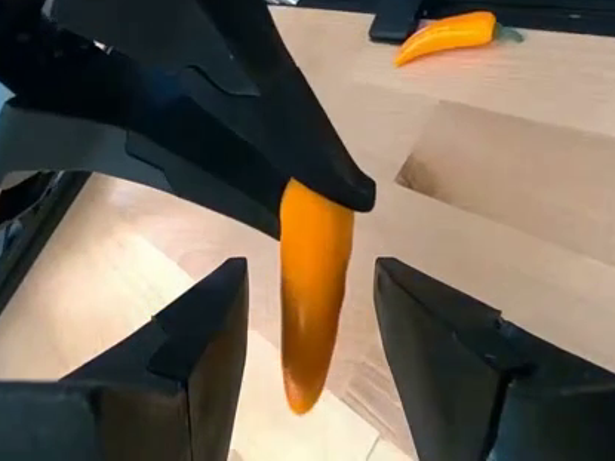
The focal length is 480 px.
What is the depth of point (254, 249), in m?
0.257
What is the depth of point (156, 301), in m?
0.282
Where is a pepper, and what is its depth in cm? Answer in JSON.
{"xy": [311, 291], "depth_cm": 10.0}
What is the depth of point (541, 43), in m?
0.212
